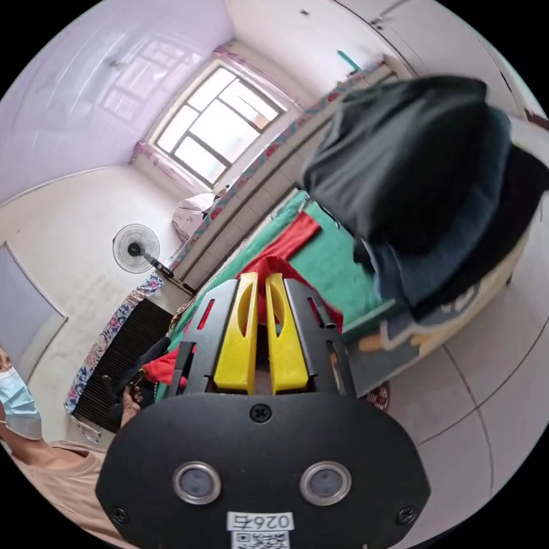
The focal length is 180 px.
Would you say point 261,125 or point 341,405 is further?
point 261,125

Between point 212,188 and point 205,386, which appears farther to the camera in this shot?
point 212,188

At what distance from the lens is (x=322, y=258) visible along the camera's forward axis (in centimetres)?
39.8

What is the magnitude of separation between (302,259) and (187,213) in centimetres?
277.7

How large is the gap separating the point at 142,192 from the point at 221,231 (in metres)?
2.342

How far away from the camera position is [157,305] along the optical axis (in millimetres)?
1621

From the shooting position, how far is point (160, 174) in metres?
2.995

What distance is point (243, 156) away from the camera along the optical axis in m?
3.114

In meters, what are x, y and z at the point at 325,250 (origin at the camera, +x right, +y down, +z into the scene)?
(0.119, -0.057, 0.407)

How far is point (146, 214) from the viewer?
2396mm

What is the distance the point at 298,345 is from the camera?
0.073 meters

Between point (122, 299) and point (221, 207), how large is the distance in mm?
1378

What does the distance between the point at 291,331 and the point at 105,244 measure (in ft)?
8.414

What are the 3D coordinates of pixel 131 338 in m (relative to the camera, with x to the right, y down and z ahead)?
(-1.235, 0.559, 1.213)

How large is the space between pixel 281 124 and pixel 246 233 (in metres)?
2.688

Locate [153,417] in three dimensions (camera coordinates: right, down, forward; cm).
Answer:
(-3.7, 4.5, 3.7)

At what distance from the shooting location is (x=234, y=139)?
3.026m

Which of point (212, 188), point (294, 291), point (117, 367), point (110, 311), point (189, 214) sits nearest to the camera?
point (294, 291)

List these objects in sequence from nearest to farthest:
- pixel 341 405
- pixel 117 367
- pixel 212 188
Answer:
pixel 341 405, pixel 117 367, pixel 212 188

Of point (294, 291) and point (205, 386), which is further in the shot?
point (294, 291)

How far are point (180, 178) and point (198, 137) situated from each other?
3.291ft

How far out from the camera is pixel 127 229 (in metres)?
1.275

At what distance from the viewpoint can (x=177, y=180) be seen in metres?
3.049
